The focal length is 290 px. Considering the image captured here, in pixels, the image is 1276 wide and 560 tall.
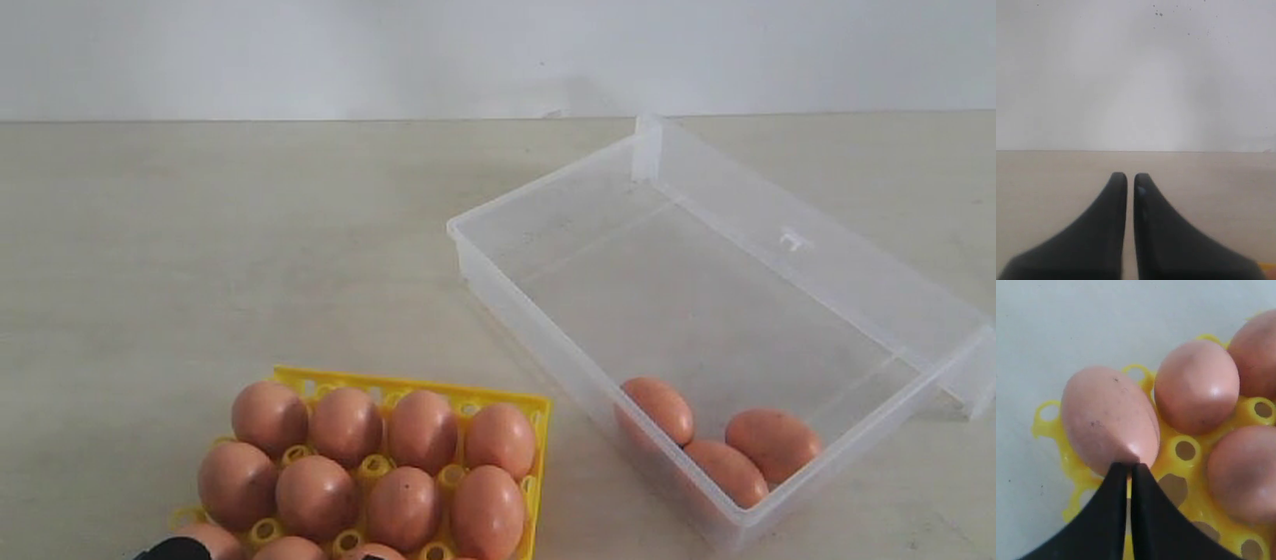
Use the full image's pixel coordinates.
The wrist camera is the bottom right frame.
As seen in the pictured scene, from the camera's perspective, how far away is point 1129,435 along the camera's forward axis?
4.67 inches

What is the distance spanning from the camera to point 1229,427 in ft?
0.493

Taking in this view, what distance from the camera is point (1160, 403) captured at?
149mm

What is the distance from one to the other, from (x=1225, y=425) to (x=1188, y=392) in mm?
32

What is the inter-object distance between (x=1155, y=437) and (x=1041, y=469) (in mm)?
85

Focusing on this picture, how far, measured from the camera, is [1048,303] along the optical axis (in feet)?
0.769

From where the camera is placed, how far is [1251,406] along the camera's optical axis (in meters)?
0.149

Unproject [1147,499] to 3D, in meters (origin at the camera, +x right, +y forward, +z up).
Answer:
(0.004, 0.090, -0.024)

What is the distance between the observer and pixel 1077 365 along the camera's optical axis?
0.693 feet

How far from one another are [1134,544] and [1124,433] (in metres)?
0.041

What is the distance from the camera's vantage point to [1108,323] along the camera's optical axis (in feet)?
0.761

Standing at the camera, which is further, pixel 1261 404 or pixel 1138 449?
pixel 1261 404

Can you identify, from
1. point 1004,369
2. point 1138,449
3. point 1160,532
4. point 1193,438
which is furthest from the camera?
point 1004,369

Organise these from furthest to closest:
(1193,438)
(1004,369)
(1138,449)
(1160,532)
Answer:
1. (1004,369)
2. (1193,438)
3. (1138,449)
4. (1160,532)

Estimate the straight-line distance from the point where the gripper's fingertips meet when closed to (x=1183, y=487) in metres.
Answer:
0.030

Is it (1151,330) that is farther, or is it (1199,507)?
(1151,330)

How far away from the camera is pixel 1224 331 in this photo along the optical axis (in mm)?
243

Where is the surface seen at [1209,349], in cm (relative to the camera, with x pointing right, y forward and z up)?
(3.4, 13.4, 3.3)

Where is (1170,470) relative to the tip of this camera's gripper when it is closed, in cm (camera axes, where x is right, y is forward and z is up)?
(1.9, 1.5, 0.3)

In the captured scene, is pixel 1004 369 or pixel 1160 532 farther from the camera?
pixel 1004 369

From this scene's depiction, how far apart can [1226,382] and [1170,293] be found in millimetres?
156

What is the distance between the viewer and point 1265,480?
0.368 feet

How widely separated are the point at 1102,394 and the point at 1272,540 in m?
0.093

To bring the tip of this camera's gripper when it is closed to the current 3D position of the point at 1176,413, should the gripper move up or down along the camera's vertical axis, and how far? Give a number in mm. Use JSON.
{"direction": "up", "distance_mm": 30}

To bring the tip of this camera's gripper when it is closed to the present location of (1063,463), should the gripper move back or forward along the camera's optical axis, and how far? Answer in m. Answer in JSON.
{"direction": "forward", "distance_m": 0.031}

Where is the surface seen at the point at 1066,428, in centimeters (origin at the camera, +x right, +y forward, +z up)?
(-3.1, 12.9, -0.4)
